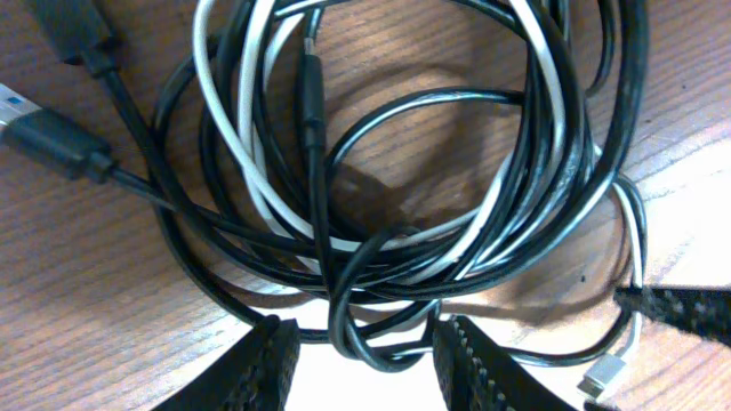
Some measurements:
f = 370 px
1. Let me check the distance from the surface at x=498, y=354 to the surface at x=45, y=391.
131 millimetres.
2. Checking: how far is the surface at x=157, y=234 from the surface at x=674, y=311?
166 millimetres.
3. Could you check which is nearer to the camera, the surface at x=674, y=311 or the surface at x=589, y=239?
The surface at x=674, y=311.
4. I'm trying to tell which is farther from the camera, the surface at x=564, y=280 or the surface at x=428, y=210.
The surface at x=564, y=280.
